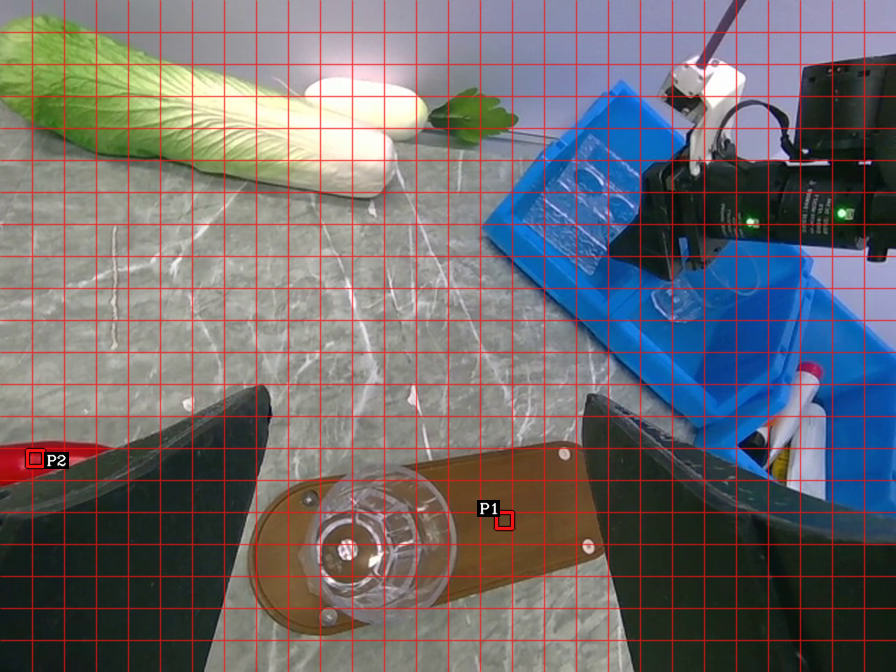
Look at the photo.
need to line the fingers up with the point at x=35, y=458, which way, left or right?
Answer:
Left
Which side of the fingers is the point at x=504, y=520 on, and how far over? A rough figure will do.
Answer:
51 millimeters right
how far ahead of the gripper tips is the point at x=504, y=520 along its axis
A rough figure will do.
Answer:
About 84 millimeters
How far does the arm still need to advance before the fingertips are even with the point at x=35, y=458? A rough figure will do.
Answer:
About 33 millimeters
